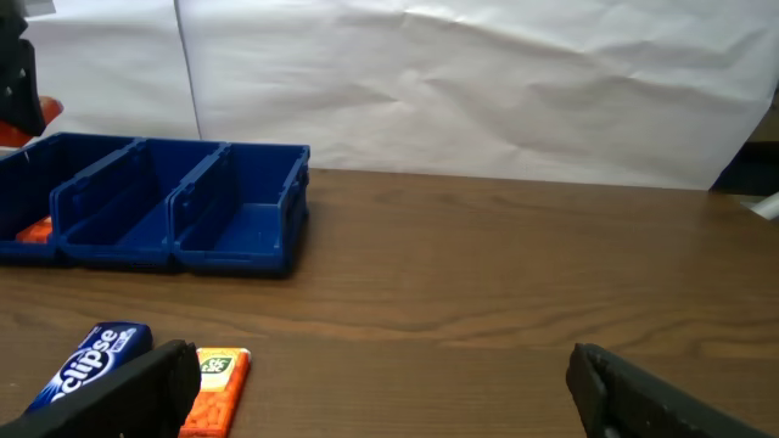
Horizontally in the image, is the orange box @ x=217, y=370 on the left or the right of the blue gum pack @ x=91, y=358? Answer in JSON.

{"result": "right"}

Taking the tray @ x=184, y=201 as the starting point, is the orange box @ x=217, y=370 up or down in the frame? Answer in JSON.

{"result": "down"}

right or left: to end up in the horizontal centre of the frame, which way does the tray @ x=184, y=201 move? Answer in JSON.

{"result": "right"}

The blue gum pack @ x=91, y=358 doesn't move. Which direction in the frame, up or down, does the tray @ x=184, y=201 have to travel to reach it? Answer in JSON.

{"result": "down"}

